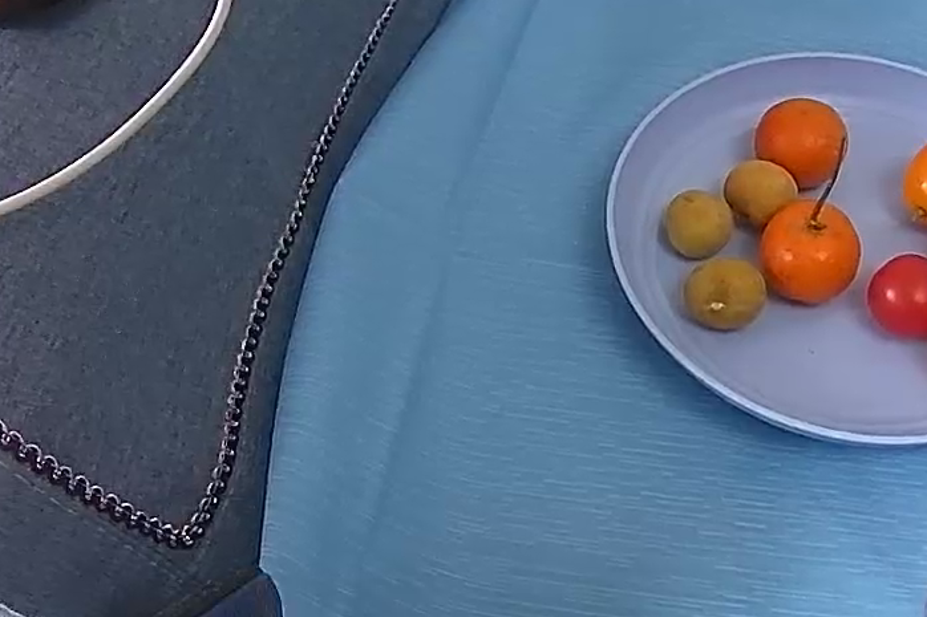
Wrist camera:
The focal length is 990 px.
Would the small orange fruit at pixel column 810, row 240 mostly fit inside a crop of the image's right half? yes
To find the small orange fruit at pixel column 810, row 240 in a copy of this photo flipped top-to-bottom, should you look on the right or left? right
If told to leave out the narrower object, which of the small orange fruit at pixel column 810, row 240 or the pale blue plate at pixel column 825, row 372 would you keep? the pale blue plate
